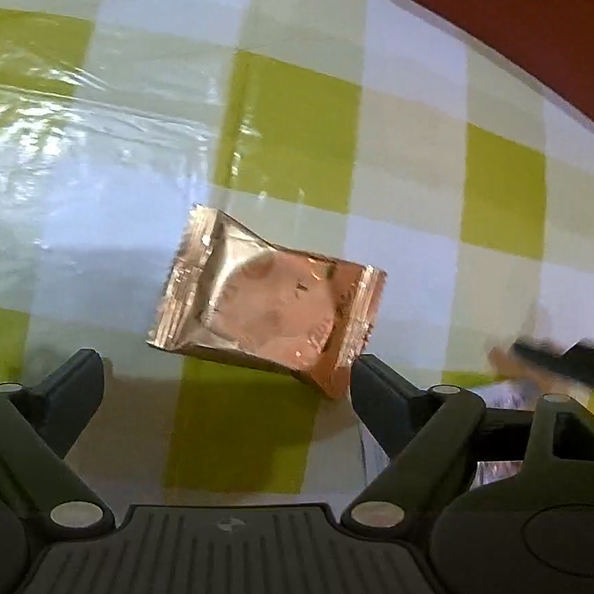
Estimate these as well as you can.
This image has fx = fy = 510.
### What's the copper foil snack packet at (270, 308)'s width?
4.5 centimetres

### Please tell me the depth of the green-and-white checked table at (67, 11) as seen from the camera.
17.4 centimetres

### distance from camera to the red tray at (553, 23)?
18.2 centimetres

